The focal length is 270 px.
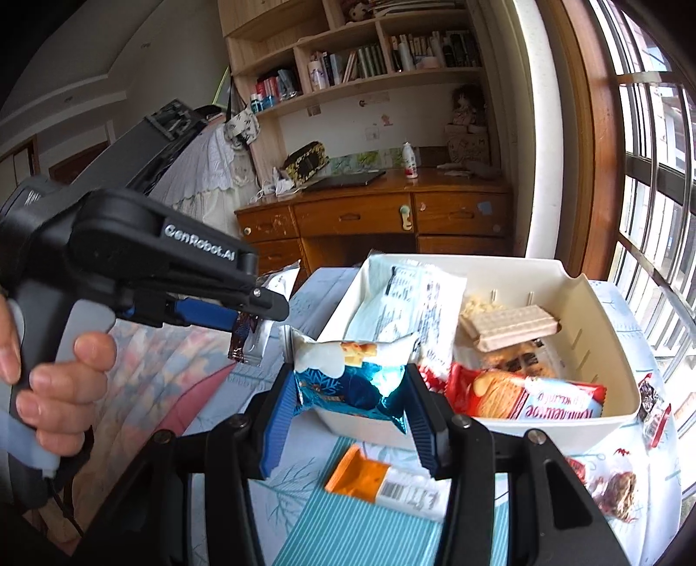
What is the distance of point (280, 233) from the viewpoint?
44.32 inches

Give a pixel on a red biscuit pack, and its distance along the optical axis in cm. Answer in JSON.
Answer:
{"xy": [527, 401], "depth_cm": 15.9}

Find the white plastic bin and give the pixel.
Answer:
(609,348)

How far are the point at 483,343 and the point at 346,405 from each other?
0.20 meters

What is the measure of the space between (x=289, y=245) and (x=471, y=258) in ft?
3.15

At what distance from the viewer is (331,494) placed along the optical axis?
195 mm

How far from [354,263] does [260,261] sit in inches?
20.42

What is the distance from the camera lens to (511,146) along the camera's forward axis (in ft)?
1.91

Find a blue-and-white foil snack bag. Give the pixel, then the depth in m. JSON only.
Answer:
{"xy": [348, 375], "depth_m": 0.104}

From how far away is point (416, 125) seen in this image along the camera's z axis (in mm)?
1079

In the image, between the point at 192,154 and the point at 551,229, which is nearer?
the point at 551,229

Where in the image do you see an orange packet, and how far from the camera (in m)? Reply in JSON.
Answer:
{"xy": [379, 483], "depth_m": 0.181}

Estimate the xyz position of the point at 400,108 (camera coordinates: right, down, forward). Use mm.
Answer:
(260, -951, 1051)

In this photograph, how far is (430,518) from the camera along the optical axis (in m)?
0.15

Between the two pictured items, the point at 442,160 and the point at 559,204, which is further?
the point at 442,160

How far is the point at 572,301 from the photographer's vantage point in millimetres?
257

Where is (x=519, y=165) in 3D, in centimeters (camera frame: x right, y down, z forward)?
(45.0, -35.4, 52.7)

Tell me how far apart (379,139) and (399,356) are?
1394 millimetres

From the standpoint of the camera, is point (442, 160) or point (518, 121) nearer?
point (518, 121)

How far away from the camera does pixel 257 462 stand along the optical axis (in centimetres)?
6.2

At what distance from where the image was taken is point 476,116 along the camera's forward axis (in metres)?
0.87
